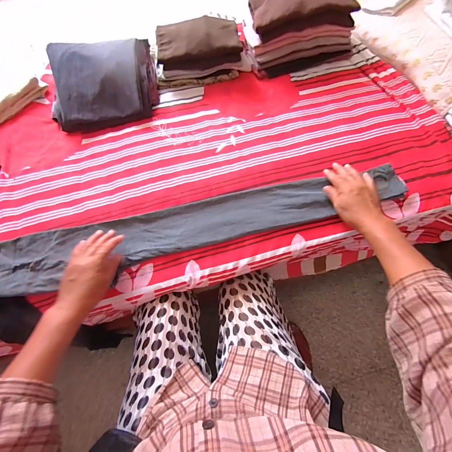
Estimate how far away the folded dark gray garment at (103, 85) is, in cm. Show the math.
Endpoints: (54, 86), (157, 87)
Real size ≈ 27.7 cm
Size in the image = sqrt((157 - 54)^2 + (87 - 86)^2) = 103 px
Focal length ≈ 240 px
Distance from the camera = focal length * real size / size in the image = 240 * 27.7 / 103 = 64.5 cm
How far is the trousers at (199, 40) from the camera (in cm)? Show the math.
Endpoints: (157, 54), (238, 35)
Real size ≈ 23.2 cm
Size in the image = sqrt((238 - 157)^2 + (54 - 35)^2) = 83 px
Distance from the camera = focal length * real size / size in the image = 240 * 23.2 / 83 = 67.1 cm
